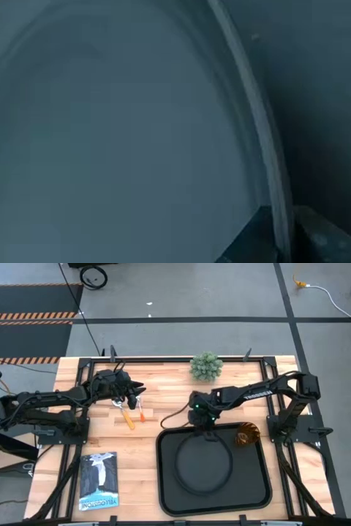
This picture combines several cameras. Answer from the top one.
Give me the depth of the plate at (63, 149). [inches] About 6.6 in.
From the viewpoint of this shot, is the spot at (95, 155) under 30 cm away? Yes.
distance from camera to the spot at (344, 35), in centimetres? About 15.6 cm.
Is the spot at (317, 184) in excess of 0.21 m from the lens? No.
